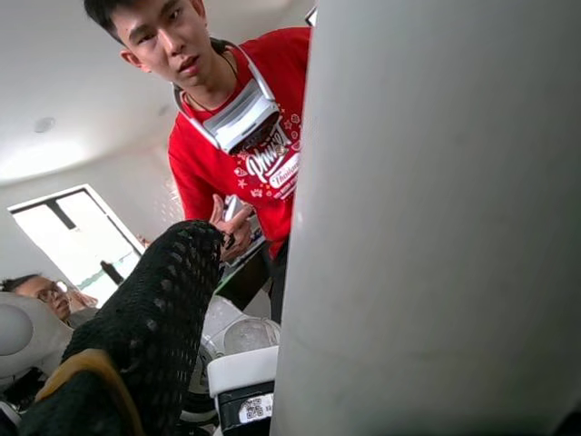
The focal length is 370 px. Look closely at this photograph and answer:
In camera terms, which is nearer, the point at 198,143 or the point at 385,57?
the point at 385,57

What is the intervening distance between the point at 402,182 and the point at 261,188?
0.872 metres

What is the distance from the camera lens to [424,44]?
44mm

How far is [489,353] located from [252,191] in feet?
2.889

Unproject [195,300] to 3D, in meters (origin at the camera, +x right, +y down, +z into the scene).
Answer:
(-0.020, 0.019, 0.076)

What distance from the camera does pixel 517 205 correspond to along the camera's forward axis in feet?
0.150

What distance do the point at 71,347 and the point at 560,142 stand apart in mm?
78

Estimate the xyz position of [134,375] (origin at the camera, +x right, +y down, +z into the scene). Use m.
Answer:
(-0.026, 0.028, 0.061)

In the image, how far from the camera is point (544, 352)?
5.2 centimetres

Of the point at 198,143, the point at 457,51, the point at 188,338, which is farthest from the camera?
the point at 198,143

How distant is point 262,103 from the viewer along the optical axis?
0.813 metres

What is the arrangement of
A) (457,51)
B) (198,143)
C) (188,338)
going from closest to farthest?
(457,51)
(188,338)
(198,143)

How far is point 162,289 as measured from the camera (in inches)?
2.74

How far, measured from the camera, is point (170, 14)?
0.616 metres

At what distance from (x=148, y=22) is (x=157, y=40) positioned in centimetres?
3.9

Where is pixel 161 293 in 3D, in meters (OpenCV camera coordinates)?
(-0.024, 0.016, 0.069)

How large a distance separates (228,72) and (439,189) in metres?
0.819

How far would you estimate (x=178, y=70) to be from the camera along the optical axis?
698 mm

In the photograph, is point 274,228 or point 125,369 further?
point 274,228

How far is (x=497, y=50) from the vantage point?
0.216 ft

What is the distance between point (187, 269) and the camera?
7.8cm

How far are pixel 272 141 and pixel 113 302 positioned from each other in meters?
0.823
